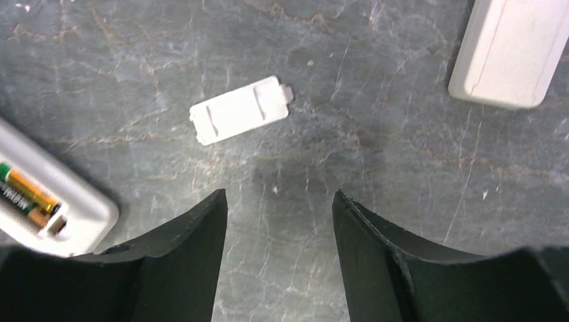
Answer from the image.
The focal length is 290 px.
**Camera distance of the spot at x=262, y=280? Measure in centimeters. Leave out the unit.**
18.9

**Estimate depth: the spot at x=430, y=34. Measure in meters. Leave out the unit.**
0.149

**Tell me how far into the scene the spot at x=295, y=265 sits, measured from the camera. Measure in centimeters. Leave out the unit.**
18.4

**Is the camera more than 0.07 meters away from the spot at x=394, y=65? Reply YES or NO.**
YES

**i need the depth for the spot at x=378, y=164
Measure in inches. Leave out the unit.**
6.5

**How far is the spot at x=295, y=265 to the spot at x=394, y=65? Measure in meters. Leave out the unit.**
0.131

